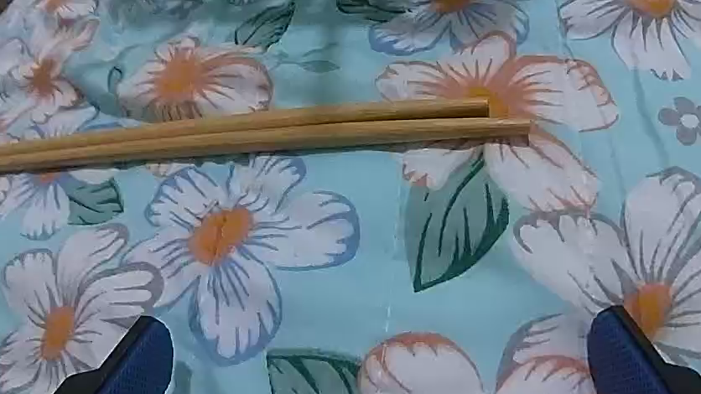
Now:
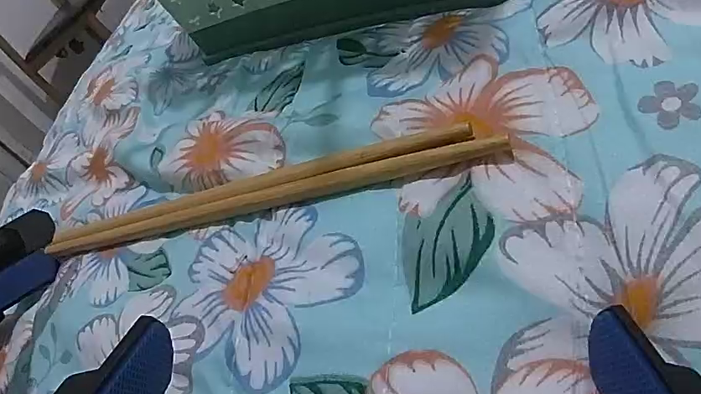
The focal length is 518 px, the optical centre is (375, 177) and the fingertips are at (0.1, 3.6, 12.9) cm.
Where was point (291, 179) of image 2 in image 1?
[282, 125]
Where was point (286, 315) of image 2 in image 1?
[266, 276]
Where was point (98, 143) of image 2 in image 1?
[46, 54]
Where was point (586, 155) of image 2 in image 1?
[604, 154]
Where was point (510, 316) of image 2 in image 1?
[519, 307]
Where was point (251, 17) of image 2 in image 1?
out of view
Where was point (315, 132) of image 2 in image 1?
[311, 78]
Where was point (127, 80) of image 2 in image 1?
out of view
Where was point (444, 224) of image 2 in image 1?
[456, 200]
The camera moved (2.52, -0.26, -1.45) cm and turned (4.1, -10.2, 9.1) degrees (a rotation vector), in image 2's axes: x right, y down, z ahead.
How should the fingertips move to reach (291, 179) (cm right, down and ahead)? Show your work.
Same point in image 1: (282, 125)
Lens distortion: small
Without the rotation = (282, 125) rotated by (-4.1, 10.2, -9.1) degrees = (371, 171)
Shift in x = 371 − 291 = 80 px
Pixels from centre = 371 − 375 = -4 px
Depth = (focal length × move right − pixels from centre × move ahead) / shift = (518 × 2.52 − (-4) × (-1.45)) / 80 = (1305.36 − 5.8) / 80 = 1299.56 / 80 = 16.2 cm
Right of the camera = (x − centre x) × depth / focal length = (291 − 375) × 16.2 / 518 = -2.6 cm
Down from the camera = (y − centre y) × depth / focal length = (179 − 177) × 16.2 / 518 = 0.1 cm
Offset = (right, down, depth) − fingertips = (-2.6, 0.1, 16.2) − (0.1, 3.6, 12.9) = (-2.7, -3.5, 3.3) cm
Would closing now pinch that exact spot? no
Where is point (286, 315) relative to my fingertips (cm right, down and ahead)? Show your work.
Same point in image 1: (266, 276)
Lens distortion: small
Without the rotation = (266, 276) rotated by (-4.1, 10.2, -9.1) degrees = (378, 322)
Shift in x = 378 − 286 = 92 px
Pixels from centre = 378 − 375 = 3 px
Depth = (focal length × move right − pixels from centre × move ahead) / shift = (518 × 2.52 − 3 × (-1.45)) / 92 = (1305.36 − (-4.35)) / 92 = 1309.71 / 92 = 14.2 cm
Right of the camera = (x − centre x) × depth / focal length = (286 − 375) × 14.2 / 518 = -2.4 cm
Down from the camera = (y − centre y) × depth / focal length = (315 − 177) × 14.2 / 518 = 3.8 cm
Offset = (right, down, depth) − fingertips = (-2.4, 3.8, 14.2) − (0.1, 3.6, 12.9) = (-2.5, 0.2, 1.3) cm
Would closing now pinch that exact spot? maybe
